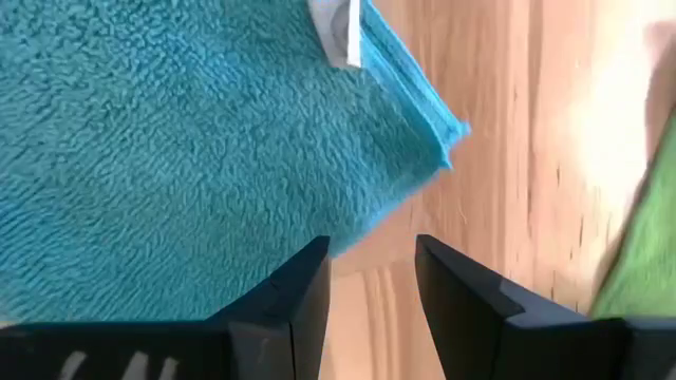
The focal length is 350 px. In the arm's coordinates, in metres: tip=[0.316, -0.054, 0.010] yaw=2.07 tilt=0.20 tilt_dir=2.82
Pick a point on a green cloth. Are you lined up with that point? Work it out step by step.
Green cloth: pixel (637, 293)
Spot straight below the gripper: (364, 230)
Error right in the image ≈ 0.130 m
Error up in the image ≈ -0.039 m
Image right, in the arm's axes = (cos(yaw), sin(yaw)) = (cos(2.07), sin(2.07)) = (-0.479, 0.878)
Image up, in the arm's axes = (-sin(yaw), cos(yaw)) = (-0.878, -0.479)
Move = error right × image right + error up × image up = 0.130 × (-0.479, 0.878) + (-0.039) × (-0.878, -0.479) = (-0.028, 0.133) m
New position = tip + move = (0.316, -0.054) + (-0.028, 0.133) = (0.288, 0.079) m
Length of the move = √((-0.028)² + 0.133²) = 0.136 m
Lined up (within 0.02 m)? 0.136 ≥ 0.02, so no
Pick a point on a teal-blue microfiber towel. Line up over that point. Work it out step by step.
Teal-blue microfiber towel: pixel (201, 149)
Spot straight below the gripper: (364, 230)
Error right in the image ≈ -0.055 m
Error up in the image ≈ 0.030 m
Image right, in the arm's axes = (cos(yaw), sin(yaw)) = (cos(2.07), sin(2.07)) = (-0.479, 0.878)
Image up, in the arm's axes = (-sin(yaw), cos(yaw)) = (-0.878, -0.479)
Move = error right × image right + error up × image up = -0.055 × (-0.479, 0.878) + 0.030 × (-0.878, -0.479) = (0.000, -0.063) m
New position = tip + move = (0.316, -0.054) + (0.000, -0.063) = (0.316, -0.117) m
Length of the move = √(0.000² + (-0.063)²) = 0.063 m
Already lined up (within 0.02 m)? 0.063 ≥ 0.02, so no
